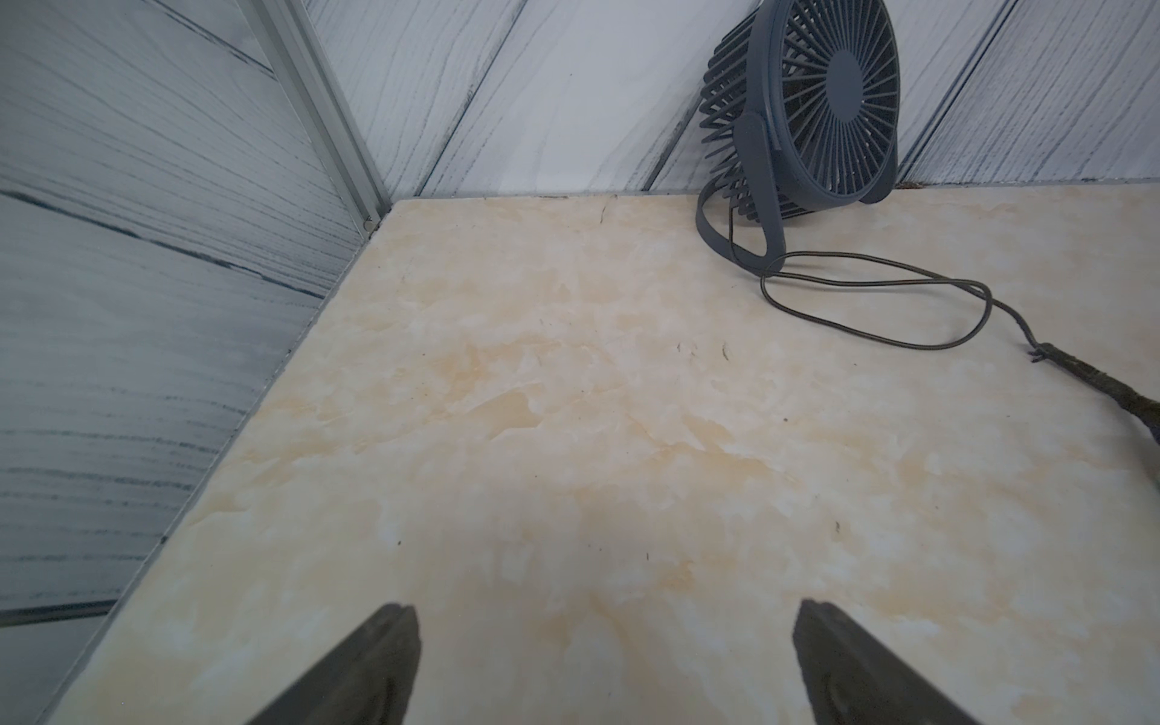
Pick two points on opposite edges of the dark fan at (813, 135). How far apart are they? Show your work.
Real span ≈ 12.5 cm
Endpoints: (710, 132), (896, 139)
Span in pixels = √((896 - 710)² + (139 - 132)²) = 186 px
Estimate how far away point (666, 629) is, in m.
0.159
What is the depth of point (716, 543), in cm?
17.8
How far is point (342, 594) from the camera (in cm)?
17.3
